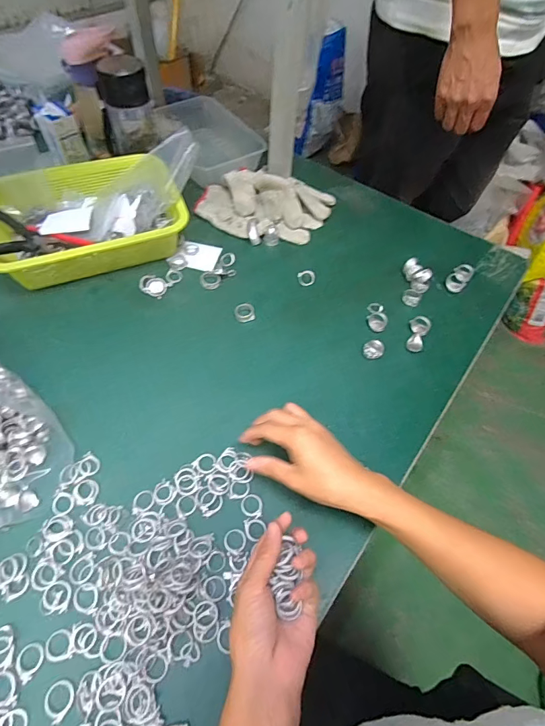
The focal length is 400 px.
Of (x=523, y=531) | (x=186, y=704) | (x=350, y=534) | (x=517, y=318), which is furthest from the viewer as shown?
(x=517, y=318)

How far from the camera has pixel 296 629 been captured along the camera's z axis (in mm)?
315

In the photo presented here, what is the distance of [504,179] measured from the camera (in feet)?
4.130

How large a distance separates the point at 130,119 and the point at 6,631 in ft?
2.183

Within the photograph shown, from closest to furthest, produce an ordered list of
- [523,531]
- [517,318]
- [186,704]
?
[186,704], [523,531], [517,318]

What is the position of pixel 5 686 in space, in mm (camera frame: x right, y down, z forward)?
(-224, 271, 335)

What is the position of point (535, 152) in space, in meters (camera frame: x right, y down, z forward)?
(0.876, -0.699, 1.333)

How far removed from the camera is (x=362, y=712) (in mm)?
458

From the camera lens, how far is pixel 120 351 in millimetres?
508

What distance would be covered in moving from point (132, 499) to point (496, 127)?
3.426 feet

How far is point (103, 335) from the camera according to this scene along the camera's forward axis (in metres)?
0.519

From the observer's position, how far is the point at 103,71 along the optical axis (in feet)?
1.856

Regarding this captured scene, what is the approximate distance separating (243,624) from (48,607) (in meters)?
0.195

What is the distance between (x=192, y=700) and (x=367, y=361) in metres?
0.392

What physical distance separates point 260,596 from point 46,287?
1.633ft

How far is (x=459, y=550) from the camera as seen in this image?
13.46 inches

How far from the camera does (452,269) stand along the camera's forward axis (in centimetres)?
62.1

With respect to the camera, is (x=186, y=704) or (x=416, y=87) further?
(x=416, y=87)

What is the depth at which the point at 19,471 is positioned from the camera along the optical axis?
0.426 m

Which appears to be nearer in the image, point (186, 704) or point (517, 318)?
point (186, 704)

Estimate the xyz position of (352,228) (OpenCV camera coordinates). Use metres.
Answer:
(0.135, -0.227, 0.679)

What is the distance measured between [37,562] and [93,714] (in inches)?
5.38

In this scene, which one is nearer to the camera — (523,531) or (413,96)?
(413,96)
